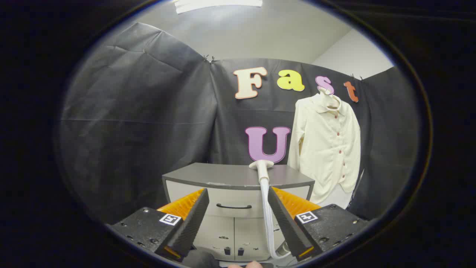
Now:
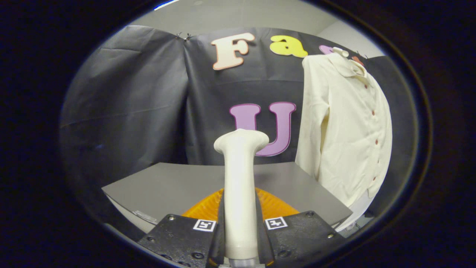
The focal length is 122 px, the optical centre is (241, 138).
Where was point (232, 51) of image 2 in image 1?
[250, 84]
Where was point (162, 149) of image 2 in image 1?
[197, 153]
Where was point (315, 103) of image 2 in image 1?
[297, 131]
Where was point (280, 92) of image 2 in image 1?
[281, 120]
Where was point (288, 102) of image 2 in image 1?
[285, 127]
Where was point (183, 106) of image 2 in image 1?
[213, 124]
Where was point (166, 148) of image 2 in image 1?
[200, 153]
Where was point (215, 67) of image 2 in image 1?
[236, 96]
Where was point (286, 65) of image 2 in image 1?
[287, 98]
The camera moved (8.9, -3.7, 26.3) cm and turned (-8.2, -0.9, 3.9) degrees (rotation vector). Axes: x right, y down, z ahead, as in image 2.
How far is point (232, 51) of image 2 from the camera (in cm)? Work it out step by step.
Same point in image 1: (250, 84)
Lens distortion: too large to triangulate
Depth by eye: about 51.4 cm
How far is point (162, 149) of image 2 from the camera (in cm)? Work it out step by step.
Same point in image 1: (197, 153)
Lens distortion: too large to triangulate
Depth by eye: about 43.4 cm
